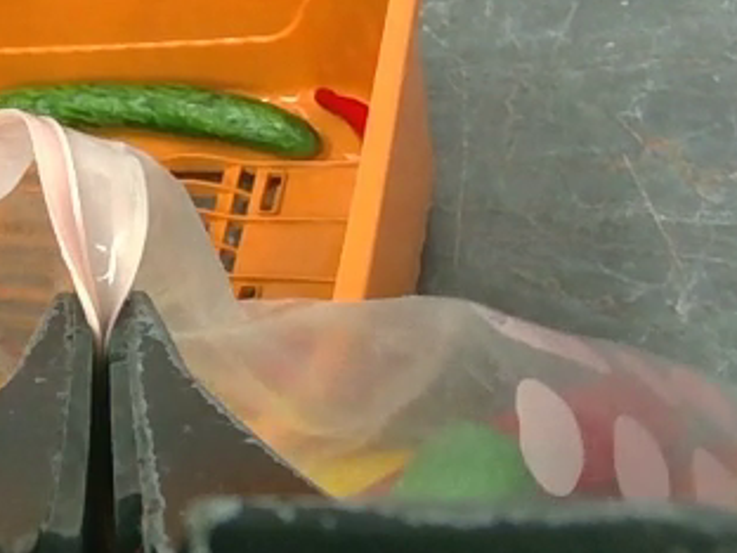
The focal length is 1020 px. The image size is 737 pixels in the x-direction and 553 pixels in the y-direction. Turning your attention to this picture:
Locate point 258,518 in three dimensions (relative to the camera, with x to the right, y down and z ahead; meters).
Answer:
(-0.004, 0.008, 0.036)

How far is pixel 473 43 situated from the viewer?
0.553 meters

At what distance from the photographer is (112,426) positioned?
98 mm

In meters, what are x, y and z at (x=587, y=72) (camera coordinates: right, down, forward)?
(0.103, -0.101, 0.531)

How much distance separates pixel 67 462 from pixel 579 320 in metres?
0.402

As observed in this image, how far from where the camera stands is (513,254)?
19.33 inches

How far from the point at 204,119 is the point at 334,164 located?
0.069 m

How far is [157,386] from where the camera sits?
0.341 ft

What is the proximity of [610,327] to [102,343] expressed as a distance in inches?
14.52

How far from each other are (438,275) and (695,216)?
110 mm

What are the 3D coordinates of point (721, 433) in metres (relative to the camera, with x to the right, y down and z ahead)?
(0.126, 0.057, 0.428)

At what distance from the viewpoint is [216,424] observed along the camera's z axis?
0.096m

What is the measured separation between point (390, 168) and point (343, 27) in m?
0.168

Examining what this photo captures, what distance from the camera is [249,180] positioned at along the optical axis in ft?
1.687

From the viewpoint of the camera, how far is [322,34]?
48.7 centimetres

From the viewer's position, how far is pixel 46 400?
9.7 centimetres

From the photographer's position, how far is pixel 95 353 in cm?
11.7

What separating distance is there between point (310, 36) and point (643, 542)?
1.552 ft
